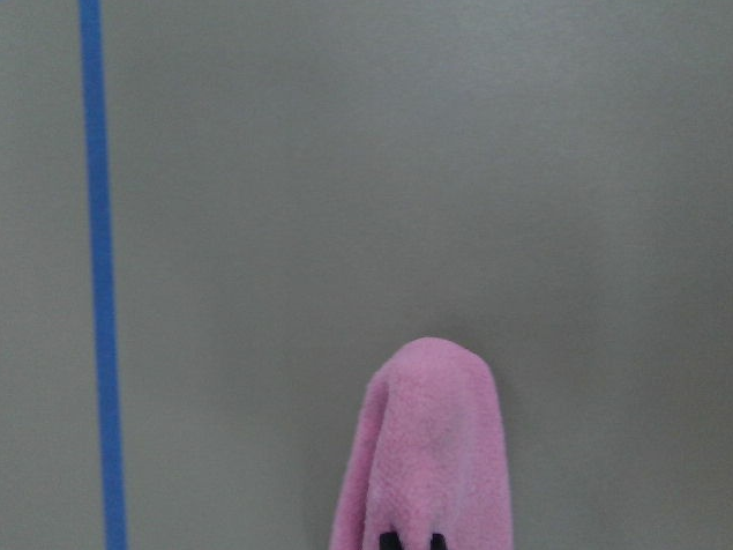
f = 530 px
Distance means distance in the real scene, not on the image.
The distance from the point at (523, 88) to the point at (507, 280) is 79 mm.
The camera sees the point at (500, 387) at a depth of 217 mm.
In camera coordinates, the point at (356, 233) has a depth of 225 mm.
